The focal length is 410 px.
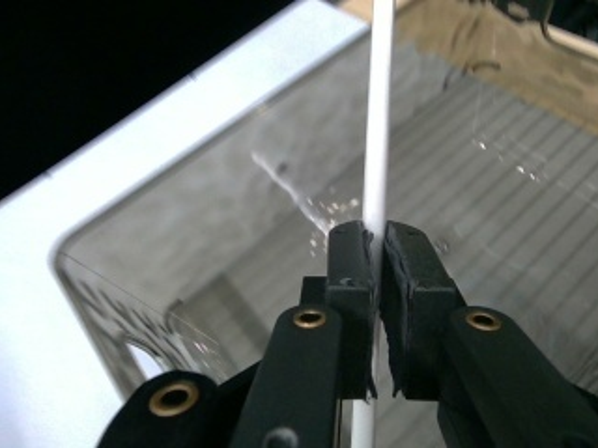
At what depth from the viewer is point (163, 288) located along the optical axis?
206mm

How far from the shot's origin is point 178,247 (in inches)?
7.68

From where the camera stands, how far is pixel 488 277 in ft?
0.61

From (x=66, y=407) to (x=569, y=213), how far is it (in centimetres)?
26.6

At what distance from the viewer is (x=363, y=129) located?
22.6 cm

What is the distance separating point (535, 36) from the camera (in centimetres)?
22.1

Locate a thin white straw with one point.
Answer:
(376, 120)

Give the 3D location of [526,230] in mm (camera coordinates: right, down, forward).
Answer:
(113, 3, 193)

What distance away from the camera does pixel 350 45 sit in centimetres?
18.6

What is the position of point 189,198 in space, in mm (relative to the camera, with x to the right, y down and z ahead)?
(-47, -11, 182)

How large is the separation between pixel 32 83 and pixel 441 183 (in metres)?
0.34

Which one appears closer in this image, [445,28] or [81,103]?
[445,28]

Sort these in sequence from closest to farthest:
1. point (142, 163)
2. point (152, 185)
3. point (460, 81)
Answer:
point (152, 185) → point (460, 81) → point (142, 163)

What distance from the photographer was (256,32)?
0.33m

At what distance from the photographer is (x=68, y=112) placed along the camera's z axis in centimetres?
36.2

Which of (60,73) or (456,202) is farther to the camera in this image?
(60,73)

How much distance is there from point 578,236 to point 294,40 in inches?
9.43
